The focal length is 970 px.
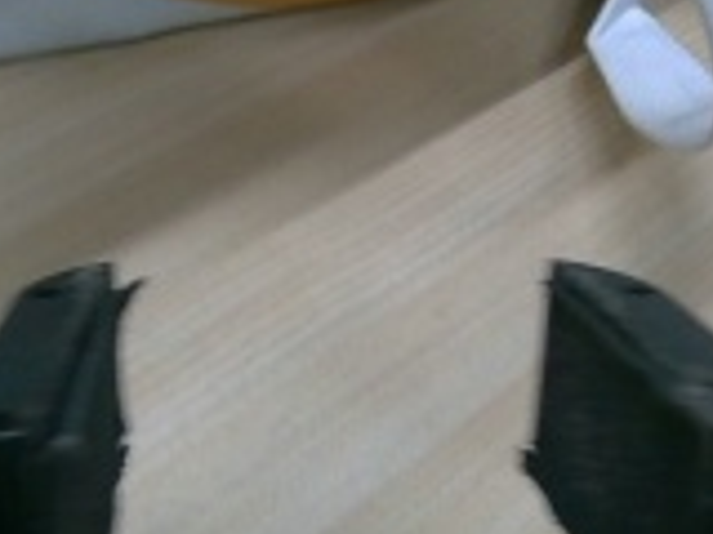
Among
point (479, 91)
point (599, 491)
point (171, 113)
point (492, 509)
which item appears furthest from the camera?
point (479, 91)

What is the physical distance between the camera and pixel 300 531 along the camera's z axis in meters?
0.157

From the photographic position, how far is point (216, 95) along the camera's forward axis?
0.207 m

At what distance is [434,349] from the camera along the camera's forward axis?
183 mm

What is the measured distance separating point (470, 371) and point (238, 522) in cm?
5.3

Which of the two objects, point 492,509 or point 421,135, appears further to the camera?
point 421,135

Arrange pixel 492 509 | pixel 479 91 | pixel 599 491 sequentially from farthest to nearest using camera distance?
pixel 479 91 → pixel 492 509 → pixel 599 491

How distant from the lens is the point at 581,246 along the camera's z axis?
0.206 metres

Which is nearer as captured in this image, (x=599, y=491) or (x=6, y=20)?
(x=599, y=491)

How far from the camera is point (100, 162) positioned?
191 mm

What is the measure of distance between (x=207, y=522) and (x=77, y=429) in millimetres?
84

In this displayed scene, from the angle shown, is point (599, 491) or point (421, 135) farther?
point (421, 135)

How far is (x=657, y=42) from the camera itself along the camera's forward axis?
0.226 meters

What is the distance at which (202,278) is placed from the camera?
0.180 metres

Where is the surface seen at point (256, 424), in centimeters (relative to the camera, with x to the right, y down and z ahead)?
(-1.8, 2.7, 16.6)

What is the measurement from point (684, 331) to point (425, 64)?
0.148 metres

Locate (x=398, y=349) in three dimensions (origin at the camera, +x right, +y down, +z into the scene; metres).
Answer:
(0.007, 0.015, 0.181)

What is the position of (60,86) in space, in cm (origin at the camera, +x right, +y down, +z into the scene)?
(-6.3, -3.8, 20.0)

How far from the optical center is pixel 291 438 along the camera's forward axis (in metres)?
0.166

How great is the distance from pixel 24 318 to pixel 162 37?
13.9 centimetres

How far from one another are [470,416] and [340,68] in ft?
0.286

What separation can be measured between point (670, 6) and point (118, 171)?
15.2cm

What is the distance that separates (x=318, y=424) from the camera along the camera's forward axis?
169mm
